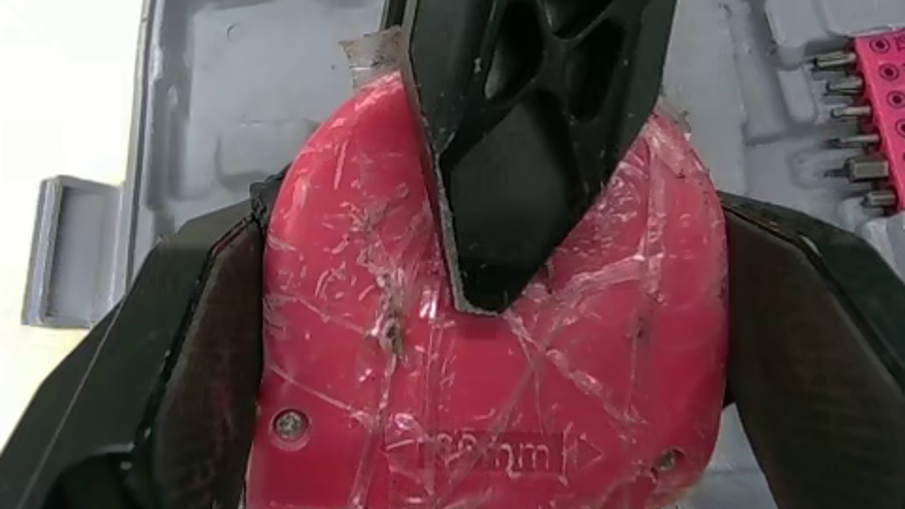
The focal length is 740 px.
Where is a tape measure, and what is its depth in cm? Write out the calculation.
Position in the image: (385, 350)
Opposite edges: (266, 290), (730, 328)
Size in the image = √((730 - 266)² + (328 - 290)²) = 466 px
Physical size ≈ 5.5 cm
Depth = focal length · physical size / size in the image = 740 · 5.5 / 466 = 8.7 cm
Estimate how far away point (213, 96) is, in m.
0.223
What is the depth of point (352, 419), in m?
0.086
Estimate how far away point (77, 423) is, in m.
0.059
